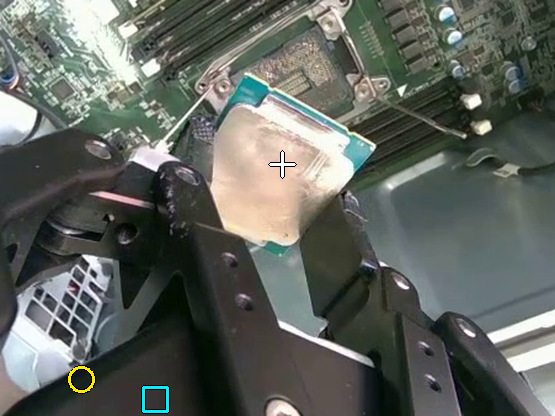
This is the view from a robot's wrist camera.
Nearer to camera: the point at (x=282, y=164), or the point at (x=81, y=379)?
Of the point at (x=282, y=164) and the point at (x=81, y=379), the lower depth value goes to the point at (x=81, y=379).
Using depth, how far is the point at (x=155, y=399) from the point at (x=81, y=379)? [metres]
Measured point to point, the point at (x=155, y=399) and the point at (x=81, y=379) are 0.010 metres apart.
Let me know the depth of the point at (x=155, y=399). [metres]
The distance between the lens and the point at (x=155, y=399) is 0.063 metres.
